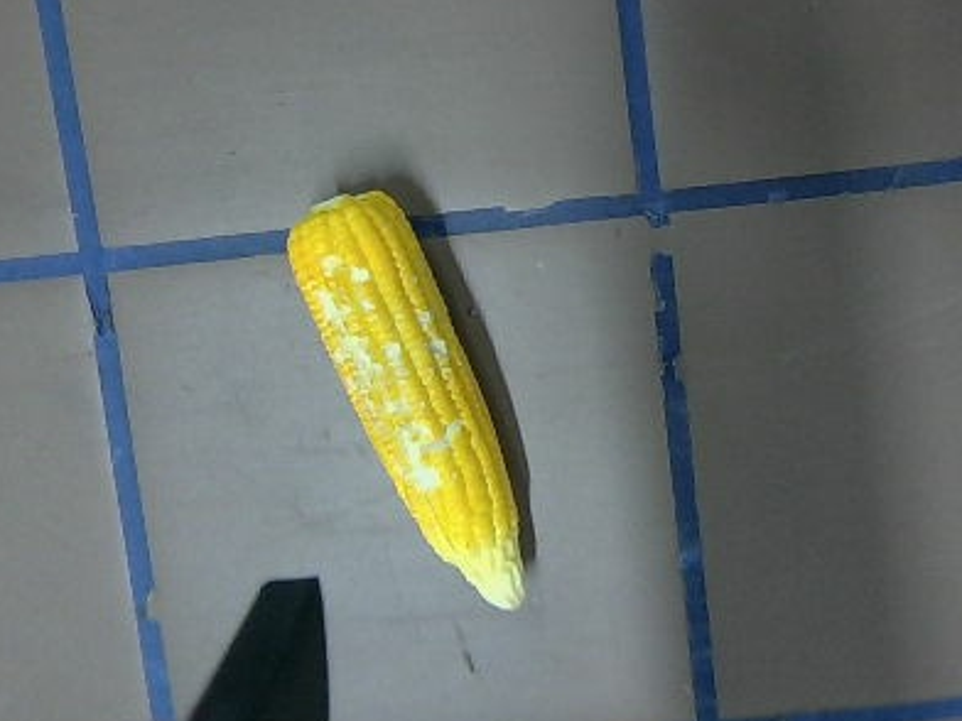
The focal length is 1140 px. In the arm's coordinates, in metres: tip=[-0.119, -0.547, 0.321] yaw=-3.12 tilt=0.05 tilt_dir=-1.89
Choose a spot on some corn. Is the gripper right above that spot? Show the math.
Corn: at (364, 275)
Where the gripper would land: (598, 276)
Gap right in the picture: about -0.093 m
Gap up in the picture: about 0.009 m
Picture right, in the arm's axes = (cos(yaw), sin(yaw)) = (cos(-3.12), sin(-3.12)) = (-1.000, -0.022)
Picture up, in the arm's axes = (-sin(yaw), cos(yaw)) = (0.022, -1.000)
Move = gap right * picture right + gap up * picture up = -0.093 * (-1.000, -0.022) + 0.009 * (0.022, -1.000) = (0.093, -0.007) m
Goal = tip + move = (-0.119, -0.547) + (0.093, -0.007) = (-0.026, -0.554) m
Length of the move = sqrt(0.093^2 + (-0.007)^2) = 0.093 m
Lined up (within 0.02 m)? 0.093 >= 0.02, so no
